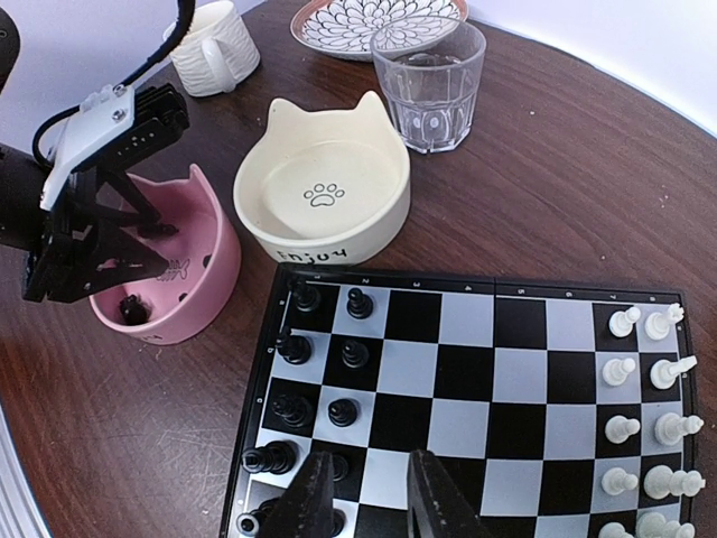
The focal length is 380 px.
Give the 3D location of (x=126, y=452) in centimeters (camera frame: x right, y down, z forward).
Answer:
(-17.5, 13.6, 21.8)

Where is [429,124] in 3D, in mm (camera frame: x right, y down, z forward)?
(49, -106, 270)

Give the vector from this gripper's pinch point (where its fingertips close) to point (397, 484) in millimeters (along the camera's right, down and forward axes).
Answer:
(16, 61, 86)

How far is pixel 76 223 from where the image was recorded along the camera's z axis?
0.575 feet

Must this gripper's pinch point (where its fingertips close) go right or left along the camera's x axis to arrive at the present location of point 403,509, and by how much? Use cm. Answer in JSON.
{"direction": "right", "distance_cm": 1.9}

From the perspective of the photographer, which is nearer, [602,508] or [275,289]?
[602,508]

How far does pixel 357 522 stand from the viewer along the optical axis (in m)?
0.170

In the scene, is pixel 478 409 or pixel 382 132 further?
pixel 382 132

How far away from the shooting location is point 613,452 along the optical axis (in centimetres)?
16.3

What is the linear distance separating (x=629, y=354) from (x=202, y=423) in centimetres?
27.5

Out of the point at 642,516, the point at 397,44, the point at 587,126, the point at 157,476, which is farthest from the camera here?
the point at 587,126

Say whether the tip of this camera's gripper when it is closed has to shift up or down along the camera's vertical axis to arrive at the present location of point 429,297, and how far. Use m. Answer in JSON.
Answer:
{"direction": "up", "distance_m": 0.036}

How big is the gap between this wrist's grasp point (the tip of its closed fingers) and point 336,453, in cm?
11.1

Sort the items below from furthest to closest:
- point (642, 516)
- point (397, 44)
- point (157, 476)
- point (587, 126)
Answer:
point (587, 126) > point (397, 44) > point (157, 476) > point (642, 516)

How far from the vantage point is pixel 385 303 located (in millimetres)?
229

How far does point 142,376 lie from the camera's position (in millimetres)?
245

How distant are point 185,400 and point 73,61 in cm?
51.0

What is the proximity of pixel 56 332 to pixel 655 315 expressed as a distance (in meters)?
0.484

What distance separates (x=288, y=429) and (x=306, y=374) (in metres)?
0.034

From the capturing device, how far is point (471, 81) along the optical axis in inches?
9.39

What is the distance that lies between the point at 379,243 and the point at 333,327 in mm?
66

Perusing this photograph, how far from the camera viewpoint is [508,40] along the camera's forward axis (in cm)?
37.5

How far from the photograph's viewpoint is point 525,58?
1.159ft

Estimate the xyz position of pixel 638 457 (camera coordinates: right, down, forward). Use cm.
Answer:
(15.6, 10.9, 15.8)

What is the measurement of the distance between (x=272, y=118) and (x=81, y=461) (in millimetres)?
316

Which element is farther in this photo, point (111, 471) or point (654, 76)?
point (654, 76)

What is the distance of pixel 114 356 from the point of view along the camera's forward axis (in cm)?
25.6
